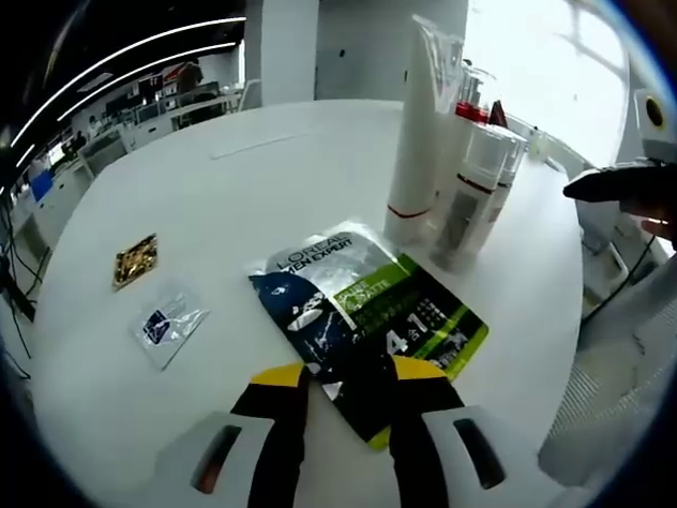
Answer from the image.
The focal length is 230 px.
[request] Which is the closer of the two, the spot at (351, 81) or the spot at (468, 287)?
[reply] The spot at (468, 287)
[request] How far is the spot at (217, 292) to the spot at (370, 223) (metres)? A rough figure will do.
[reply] 0.15 meters
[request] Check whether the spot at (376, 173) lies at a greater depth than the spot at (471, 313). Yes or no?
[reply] Yes
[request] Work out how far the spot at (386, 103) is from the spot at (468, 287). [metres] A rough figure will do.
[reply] 1.20 meters
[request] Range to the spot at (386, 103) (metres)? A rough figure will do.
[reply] 1.01 meters
